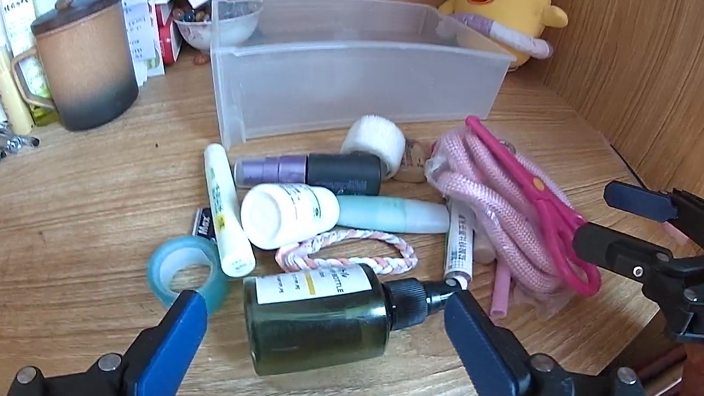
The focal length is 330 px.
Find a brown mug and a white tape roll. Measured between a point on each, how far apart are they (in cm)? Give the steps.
Brown mug: pixel (82, 40), depth ≈ 18.5 cm
White tape roll: pixel (374, 134), depth ≈ 19.4 cm
Difference across the image ≈ 23.9 cm
Depth difference = 19.4 - 18.5 = 0.9 cm
Distance = √(difference across the image² + depth difference²) = √(23.9² + 0.9²) = 23.9 cm
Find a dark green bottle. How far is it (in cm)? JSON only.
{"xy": [309, 319], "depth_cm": 11.0}
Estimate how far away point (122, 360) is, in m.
0.066
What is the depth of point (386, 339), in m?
0.118
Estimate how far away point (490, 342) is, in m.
0.074
